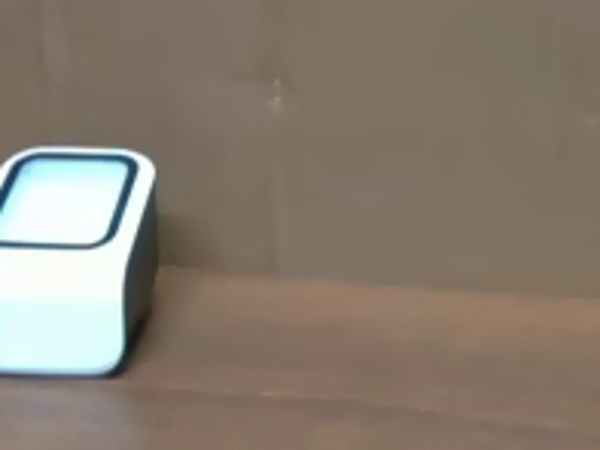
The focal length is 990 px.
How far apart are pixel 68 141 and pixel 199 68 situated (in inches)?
4.14

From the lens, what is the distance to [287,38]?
23.89 inches

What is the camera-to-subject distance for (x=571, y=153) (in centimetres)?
58.5

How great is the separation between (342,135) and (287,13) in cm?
7.8

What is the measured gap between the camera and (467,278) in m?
0.627

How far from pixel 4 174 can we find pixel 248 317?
6.19 inches

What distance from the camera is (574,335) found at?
1.835 feet

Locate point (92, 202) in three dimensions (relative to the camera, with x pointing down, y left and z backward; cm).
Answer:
(-1.1, 10.9, -55.4)

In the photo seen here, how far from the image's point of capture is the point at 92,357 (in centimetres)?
51.9

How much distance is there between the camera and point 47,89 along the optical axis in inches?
25.98

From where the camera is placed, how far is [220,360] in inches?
21.29

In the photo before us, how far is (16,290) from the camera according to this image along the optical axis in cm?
51.1

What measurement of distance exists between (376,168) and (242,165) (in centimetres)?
8.6

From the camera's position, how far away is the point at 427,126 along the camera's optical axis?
60.2 centimetres

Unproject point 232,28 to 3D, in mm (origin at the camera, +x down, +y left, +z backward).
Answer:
(-116, 37, -614)

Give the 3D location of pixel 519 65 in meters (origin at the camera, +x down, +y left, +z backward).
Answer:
(-0.092, -0.129, -0.576)
